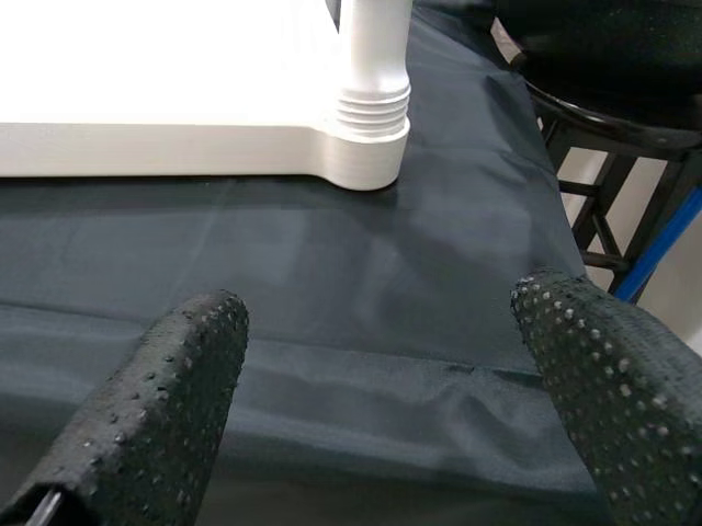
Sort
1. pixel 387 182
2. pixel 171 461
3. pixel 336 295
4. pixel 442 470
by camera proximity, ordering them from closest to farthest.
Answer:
pixel 171 461
pixel 442 470
pixel 336 295
pixel 387 182

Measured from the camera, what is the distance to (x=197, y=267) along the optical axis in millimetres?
241

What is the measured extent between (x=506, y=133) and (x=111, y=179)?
1.014 ft

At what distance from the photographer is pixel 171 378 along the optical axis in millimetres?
65

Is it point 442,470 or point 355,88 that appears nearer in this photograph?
point 442,470

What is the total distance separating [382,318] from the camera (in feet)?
0.745

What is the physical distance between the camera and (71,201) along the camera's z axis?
0.268m

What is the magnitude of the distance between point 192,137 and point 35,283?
0.387ft

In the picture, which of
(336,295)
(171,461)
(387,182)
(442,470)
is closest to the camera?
(171,461)

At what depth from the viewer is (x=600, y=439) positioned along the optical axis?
73 mm

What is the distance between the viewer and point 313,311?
22.7cm

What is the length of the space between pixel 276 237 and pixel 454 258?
0.105 meters

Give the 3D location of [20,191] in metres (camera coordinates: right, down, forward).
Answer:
(-0.205, -0.043, 0.270)

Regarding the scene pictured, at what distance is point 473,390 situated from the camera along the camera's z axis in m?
0.203

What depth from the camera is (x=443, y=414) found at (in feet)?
0.638

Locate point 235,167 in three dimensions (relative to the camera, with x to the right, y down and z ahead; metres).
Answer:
(-0.076, -0.060, 0.282)

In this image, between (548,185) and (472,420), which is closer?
(472,420)

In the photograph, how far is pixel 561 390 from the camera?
0.084m

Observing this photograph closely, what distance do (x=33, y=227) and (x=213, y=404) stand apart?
23.9cm

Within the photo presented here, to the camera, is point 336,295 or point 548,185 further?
point 548,185

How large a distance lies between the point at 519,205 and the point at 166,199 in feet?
0.758

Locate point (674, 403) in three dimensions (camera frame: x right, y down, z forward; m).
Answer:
(0.044, 0.019, 0.060)

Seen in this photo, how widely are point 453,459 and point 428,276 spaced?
0.321ft
